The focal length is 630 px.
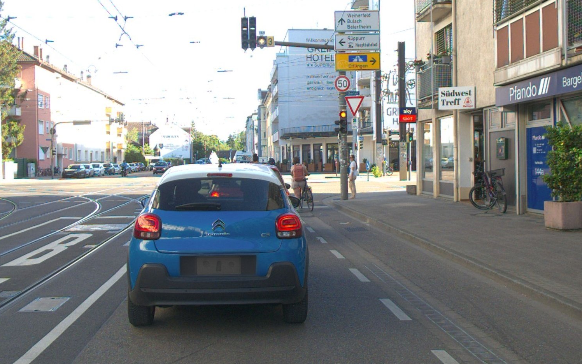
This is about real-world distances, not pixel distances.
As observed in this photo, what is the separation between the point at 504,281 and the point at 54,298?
5394 mm

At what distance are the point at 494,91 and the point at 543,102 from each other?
1851mm

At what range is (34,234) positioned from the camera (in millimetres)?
13220

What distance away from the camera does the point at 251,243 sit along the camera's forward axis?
5.60 metres

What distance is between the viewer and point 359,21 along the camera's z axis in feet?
75.7

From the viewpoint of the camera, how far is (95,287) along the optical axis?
7.73 m

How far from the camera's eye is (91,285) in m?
7.90

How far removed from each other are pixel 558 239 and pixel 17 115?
218ft

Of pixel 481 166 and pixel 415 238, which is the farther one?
pixel 481 166

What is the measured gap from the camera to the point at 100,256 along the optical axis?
10140 millimetres

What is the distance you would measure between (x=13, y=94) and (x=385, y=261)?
2381 inches

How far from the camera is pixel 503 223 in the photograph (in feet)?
42.9

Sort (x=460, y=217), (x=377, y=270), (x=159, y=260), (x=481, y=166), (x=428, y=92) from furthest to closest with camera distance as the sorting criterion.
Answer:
(x=428, y=92)
(x=481, y=166)
(x=460, y=217)
(x=377, y=270)
(x=159, y=260)

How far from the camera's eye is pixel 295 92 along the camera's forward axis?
73.7m

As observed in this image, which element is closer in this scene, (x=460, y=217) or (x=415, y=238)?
(x=415, y=238)

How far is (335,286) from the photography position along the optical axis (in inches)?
312

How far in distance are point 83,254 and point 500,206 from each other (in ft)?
32.9

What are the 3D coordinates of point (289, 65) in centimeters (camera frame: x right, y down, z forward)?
(-22, -1305, 7366)

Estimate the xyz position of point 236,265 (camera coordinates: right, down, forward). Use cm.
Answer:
(-48, 70, 554)

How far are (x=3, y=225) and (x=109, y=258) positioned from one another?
6841mm

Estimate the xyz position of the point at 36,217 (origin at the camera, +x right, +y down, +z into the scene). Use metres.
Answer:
(-6.99, 0.94, 17.29)

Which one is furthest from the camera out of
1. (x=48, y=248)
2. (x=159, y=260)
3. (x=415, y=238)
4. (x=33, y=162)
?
(x=33, y=162)

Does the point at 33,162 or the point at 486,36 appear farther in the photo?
the point at 33,162
